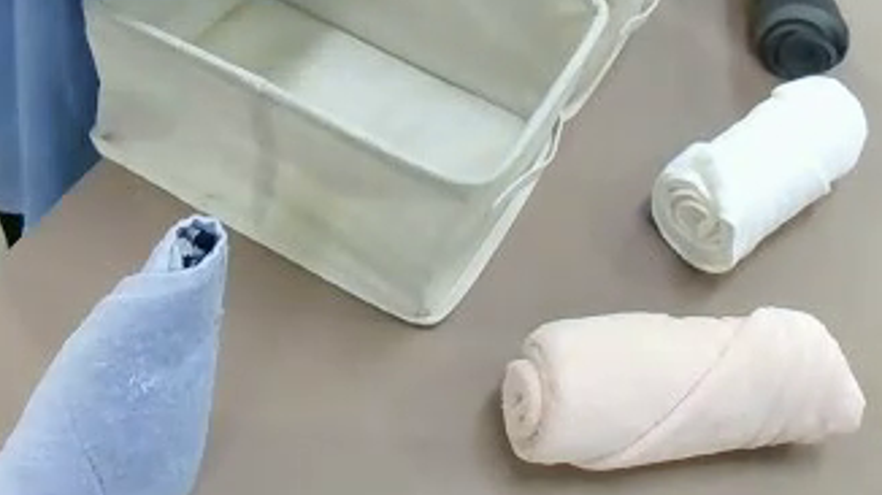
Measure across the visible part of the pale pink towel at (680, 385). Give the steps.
Actual size ≈ 8.5 cm
Endpoints: (673, 316), (689, 456)
Size in the image = √((689 − 673)² + (456 − 316)²) = 141 px
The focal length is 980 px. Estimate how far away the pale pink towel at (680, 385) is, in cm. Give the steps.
Depth = focal length × actual size / size in the image = 980 × 8.5 / 141 = 59.1 cm
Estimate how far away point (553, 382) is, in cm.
53.8
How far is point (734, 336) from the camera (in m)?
0.575
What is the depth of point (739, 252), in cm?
65.9
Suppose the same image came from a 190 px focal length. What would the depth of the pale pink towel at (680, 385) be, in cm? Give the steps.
Depth = focal length × actual size / size in the image = 190 × 8.5 / 141 = 11.5 cm
